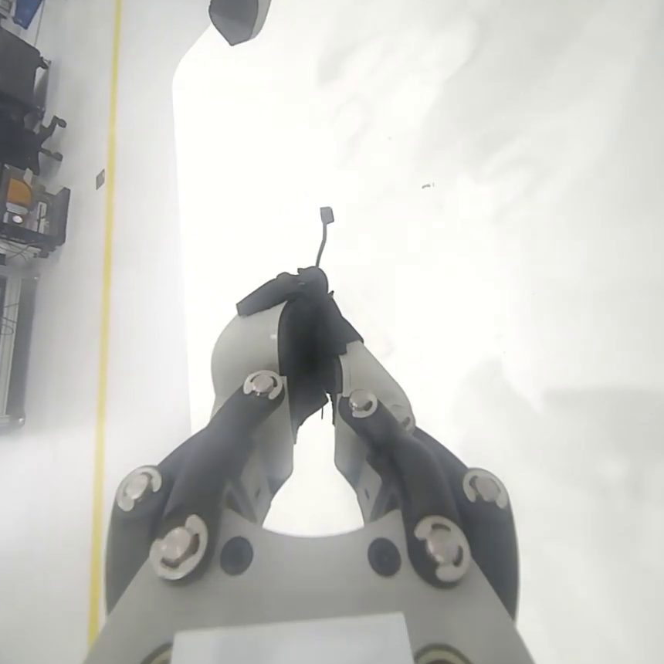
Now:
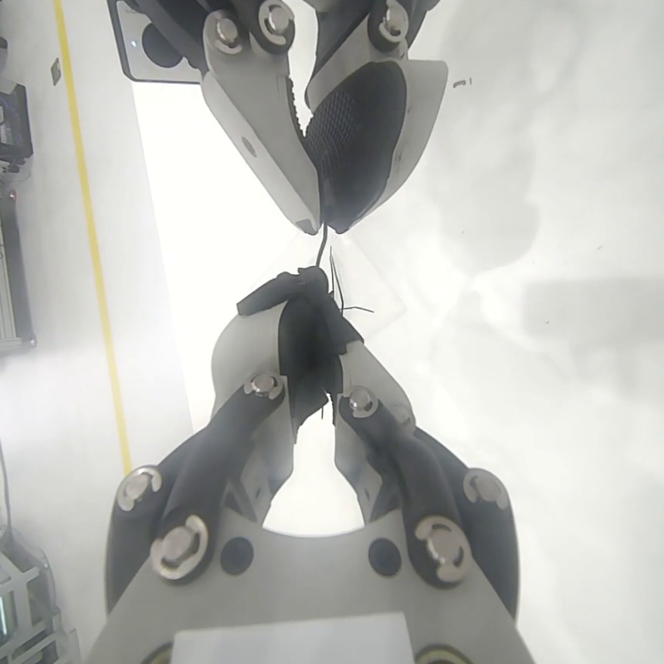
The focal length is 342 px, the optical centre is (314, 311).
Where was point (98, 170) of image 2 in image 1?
[122, 257]
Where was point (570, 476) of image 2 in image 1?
[541, 490]
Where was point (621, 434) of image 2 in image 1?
[575, 444]
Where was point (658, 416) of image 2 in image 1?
[600, 426]
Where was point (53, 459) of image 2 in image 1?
[10, 561]
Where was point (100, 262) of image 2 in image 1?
[108, 339]
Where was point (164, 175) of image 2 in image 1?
[195, 251]
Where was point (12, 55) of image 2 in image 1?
[65, 166]
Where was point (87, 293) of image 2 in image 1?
[89, 370]
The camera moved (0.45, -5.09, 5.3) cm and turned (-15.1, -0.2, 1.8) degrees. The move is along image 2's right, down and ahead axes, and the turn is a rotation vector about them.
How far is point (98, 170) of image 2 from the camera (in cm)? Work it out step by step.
Match in image 1: (122, 257)
Lens distortion: small
With the camera's turn undone = (122, 257) rotated by (15.1, 0.2, -1.8) degrees = (105, 165)
Shift in x = 105 - 98 = 7 px, too small to triangulate
Estimated depth ~ 182.8 cm
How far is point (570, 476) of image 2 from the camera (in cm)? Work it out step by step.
Match in image 1: (541, 490)
Lens distortion: small
With the camera's turn undone = (541, 490) rotated by (15.1, 0.2, -1.8) degrees = (526, 381)
Shift in y = 381 - 476 = -95 px
Pixels from centre = 381 - 311 = 70 px
Depth = (focal length * move down - pixels from centre * move ahead) / shift = (342 * (-5.09) - 70 * 5.3) / (-95) = (-1740.78 - 371) / (-95) = -2111.78 / (-95) = 22.2 cm
